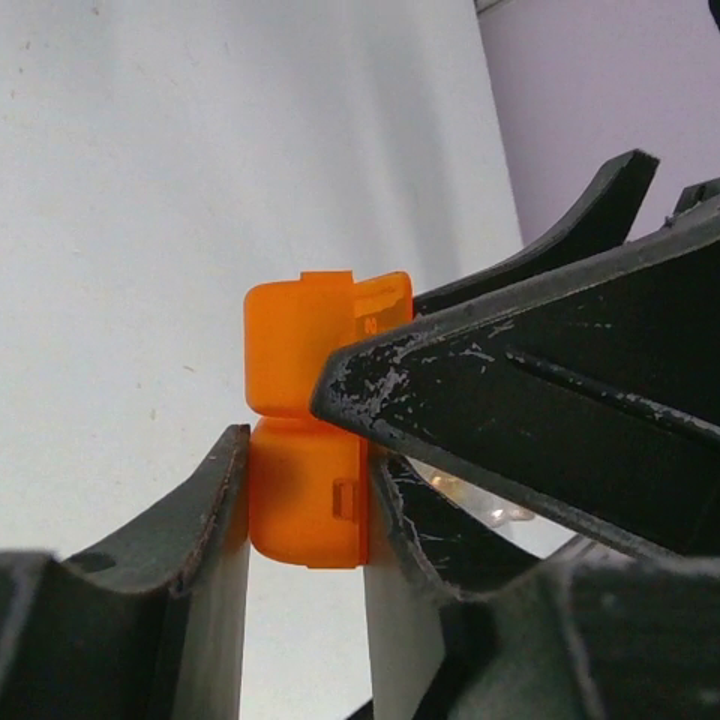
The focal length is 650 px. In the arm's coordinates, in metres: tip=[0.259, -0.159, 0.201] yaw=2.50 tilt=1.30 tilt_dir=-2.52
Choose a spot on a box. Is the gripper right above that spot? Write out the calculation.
Box: at (317, 435)
Going straight down, the gripper lands at: (312, 443)
Offset right in the picture: about -0.017 m
Offset up in the picture: about -0.003 m
Picture right, in the arm's axes = (cos(yaw), sin(yaw)) = (cos(2.50), sin(2.50)) = (-0.801, 0.598)
Picture up, in the arm's axes = (-sin(yaw), cos(yaw)) = (-0.598, -0.801)
Move = offset right * picture right + offset up * picture up = -0.017 * (-0.801, 0.598) + (-0.003) * (-0.598, -0.801) = (0.015, -0.008) m
Target = tip + move = (0.259, -0.159) + (0.015, -0.008) = (0.274, -0.167) m
Distance to move = sqrt(0.015^2 + (-0.008)^2) = 0.017 m
Lined up (within 0.02 m)? 0.017 < 0.02, so yes
